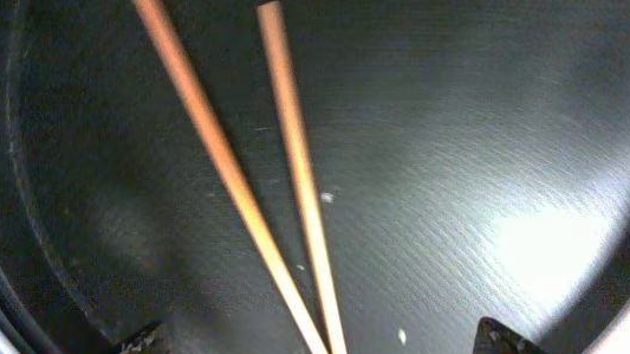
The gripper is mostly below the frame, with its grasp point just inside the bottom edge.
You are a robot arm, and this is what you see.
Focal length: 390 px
Tell me the end-effector-frame translation to the chopstick located at column 150, row 8. Give it in inches. -> left 2.8 inches; up 3.0 inches; forward 4.1 inches
